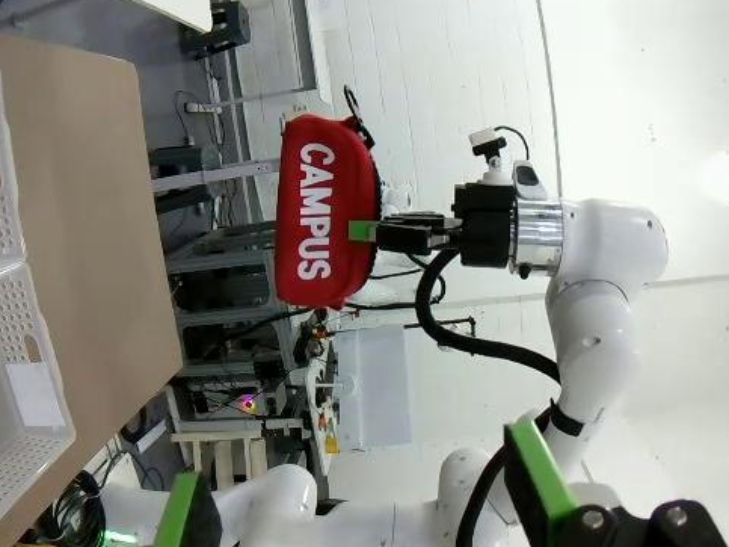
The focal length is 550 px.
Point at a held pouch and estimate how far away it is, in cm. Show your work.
Pixel: (323, 210)
Edge pixels: (323, 308), (331, 119)
Apparent size = √((331 - 323)² + (308 - 119)²) = 189 px
Physical size ≈ 20.7 cm
Depth = focal length × physical size / apparent size = 550 × 20.7 / 189 = 60.2 cm
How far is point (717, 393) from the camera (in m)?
4.170
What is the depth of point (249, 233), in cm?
299.6
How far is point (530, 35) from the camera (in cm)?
366.2
